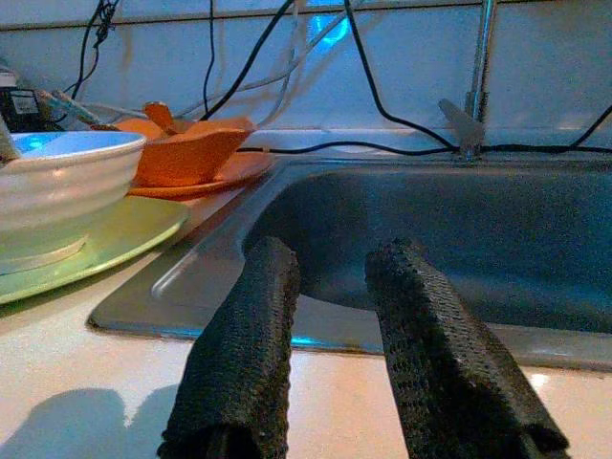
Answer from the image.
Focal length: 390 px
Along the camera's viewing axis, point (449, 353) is 6 cm out.
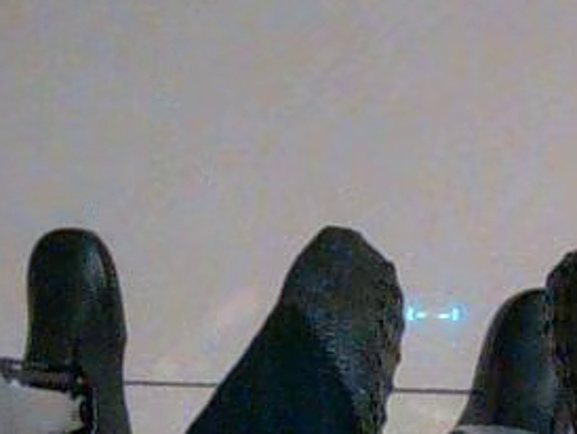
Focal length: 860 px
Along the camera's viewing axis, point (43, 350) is 65 cm out.
